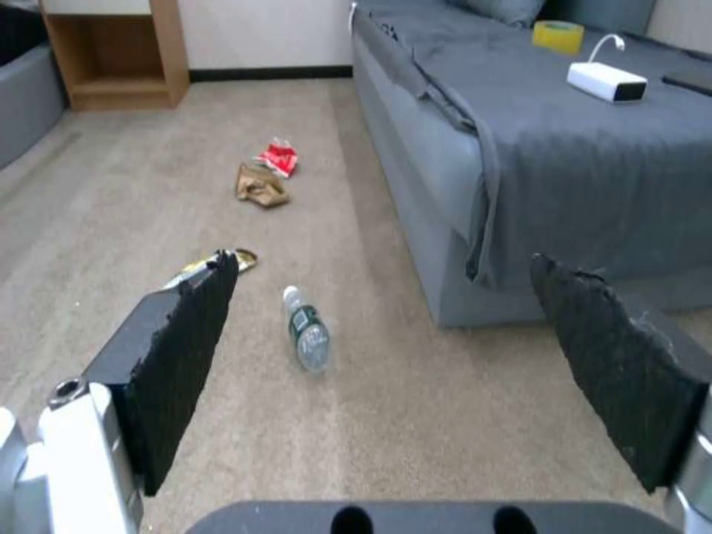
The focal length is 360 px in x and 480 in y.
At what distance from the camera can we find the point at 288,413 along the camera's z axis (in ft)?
1.953

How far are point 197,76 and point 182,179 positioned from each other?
0.907 meters

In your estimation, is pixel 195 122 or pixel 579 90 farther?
pixel 195 122

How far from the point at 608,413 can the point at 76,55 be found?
78.76 inches

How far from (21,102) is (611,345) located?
170.9 cm

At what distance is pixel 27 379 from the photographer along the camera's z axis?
0.620 meters

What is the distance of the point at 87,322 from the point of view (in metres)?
0.712

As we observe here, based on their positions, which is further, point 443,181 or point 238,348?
point 238,348

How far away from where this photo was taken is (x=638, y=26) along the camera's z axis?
3.455 feet

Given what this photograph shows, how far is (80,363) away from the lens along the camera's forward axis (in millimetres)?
644

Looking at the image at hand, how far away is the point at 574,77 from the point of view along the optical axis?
709 millimetres

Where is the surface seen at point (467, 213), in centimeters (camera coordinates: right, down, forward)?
(16.4, -6.4, 54.3)

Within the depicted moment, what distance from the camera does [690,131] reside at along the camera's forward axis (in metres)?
0.557

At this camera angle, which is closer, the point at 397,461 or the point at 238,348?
the point at 397,461

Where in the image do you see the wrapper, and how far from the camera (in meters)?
(247, 259), 0.842 meters

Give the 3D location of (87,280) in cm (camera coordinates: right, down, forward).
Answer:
(-59.8, 1.8, 79.2)

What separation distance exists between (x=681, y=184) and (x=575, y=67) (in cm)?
26.2

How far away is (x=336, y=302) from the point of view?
0.775 meters
